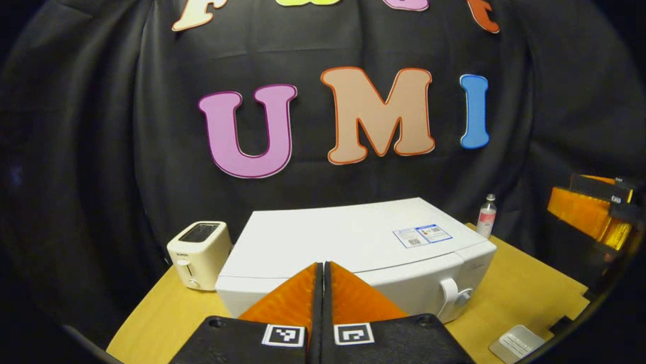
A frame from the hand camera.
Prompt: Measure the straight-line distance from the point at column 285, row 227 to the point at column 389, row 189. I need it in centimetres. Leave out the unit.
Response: 39.3

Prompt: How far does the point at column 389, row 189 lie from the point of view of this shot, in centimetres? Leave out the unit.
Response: 66.7

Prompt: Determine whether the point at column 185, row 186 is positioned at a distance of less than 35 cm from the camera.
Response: no

